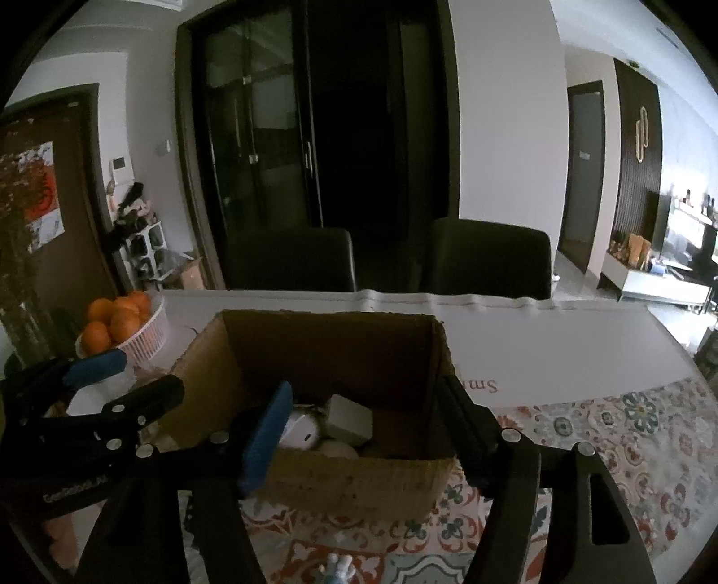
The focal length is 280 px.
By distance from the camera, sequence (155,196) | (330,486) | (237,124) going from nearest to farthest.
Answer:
(330,486) → (237,124) → (155,196)

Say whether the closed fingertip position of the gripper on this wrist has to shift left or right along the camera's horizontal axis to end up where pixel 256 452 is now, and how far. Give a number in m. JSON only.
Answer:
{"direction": "left", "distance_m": 0.035}

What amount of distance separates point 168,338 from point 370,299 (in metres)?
0.444

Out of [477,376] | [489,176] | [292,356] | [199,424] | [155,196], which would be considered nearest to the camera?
[199,424]

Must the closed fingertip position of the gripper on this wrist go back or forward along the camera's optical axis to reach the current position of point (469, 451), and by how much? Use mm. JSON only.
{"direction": "back", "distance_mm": 53}

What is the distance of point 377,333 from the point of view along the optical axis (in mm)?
261

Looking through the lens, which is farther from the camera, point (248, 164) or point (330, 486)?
point (248, 164)

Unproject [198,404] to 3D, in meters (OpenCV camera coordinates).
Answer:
(-0.162, 0.094, 0.226)

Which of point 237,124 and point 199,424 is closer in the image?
point 199,424

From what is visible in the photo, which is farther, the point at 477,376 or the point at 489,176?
the point at 489,176

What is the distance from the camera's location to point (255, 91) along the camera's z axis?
1082mm

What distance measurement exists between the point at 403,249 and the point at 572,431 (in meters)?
1.390

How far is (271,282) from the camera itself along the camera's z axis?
672 mm

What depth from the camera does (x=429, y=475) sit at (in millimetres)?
134

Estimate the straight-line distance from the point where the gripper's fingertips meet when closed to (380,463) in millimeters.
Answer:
47

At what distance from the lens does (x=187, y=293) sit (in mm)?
656

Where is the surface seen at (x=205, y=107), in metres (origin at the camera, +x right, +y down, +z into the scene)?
(-0.945, -1.208, 1.125)

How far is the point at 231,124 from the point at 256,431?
67.83 inches

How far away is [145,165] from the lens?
49.04 inches

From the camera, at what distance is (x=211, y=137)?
123.5cm

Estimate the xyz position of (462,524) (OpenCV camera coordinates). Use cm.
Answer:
(9.8, 21.3, 19.9)

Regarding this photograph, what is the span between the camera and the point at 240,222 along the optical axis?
1.535m

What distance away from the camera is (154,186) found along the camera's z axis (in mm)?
1323

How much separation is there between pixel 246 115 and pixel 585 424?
71.05 inches

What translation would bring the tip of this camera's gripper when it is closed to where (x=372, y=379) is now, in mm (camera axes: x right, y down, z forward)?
(10, 39, 165)

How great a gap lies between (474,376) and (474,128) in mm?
1158

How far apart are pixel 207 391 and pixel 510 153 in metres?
1.410
